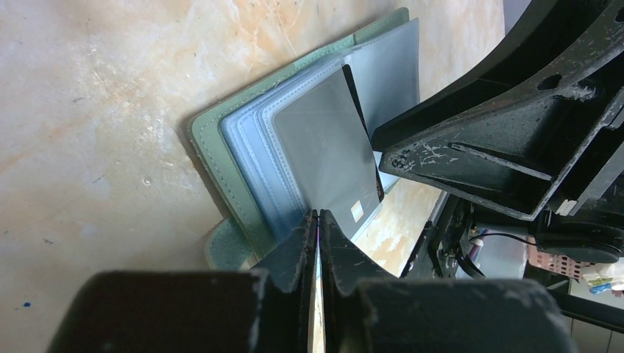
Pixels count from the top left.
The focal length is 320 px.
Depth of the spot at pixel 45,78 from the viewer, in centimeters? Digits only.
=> 8.1
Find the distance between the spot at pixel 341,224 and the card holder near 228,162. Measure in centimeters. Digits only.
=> 7.3
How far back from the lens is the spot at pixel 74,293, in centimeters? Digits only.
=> 9.0
